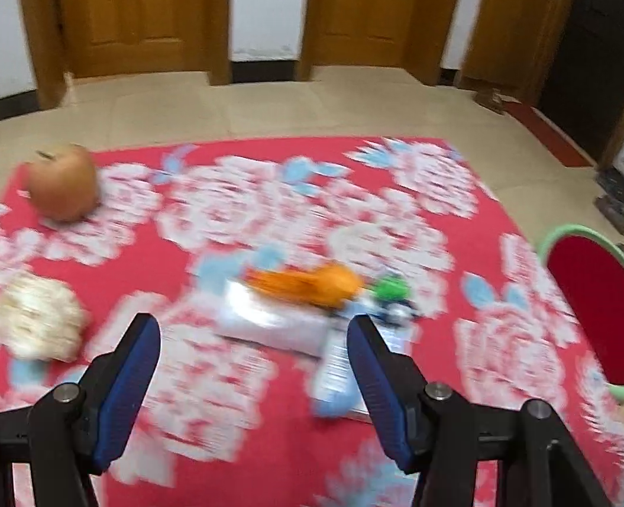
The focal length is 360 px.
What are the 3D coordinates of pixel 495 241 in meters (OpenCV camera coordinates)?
(0.192, -0.010, 0.344)

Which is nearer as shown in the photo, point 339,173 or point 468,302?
point 468,302

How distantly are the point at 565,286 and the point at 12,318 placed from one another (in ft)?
2.113

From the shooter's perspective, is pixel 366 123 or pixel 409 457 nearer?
pixel 409 457

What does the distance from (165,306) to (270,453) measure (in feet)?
0.404

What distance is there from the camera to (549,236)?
39.1 cm

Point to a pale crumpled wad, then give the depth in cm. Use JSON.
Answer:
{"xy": [37, 317], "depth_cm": 16.6}

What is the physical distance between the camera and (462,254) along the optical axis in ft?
1.059

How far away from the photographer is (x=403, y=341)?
0.232 meters

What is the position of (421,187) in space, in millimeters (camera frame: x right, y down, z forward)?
(120, -70, 379)

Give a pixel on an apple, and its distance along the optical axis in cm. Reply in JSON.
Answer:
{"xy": [61, 183], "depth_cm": 23.6}

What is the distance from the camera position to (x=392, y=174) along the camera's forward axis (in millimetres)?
385

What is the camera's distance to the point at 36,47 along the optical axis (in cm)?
108.5

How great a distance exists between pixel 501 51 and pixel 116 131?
7.998ft

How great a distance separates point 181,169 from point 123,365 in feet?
0.949

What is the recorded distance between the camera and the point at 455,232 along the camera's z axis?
34.0 cm

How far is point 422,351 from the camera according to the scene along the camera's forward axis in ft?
0.821

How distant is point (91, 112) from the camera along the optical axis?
1.353 m

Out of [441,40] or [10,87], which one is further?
[441,40]
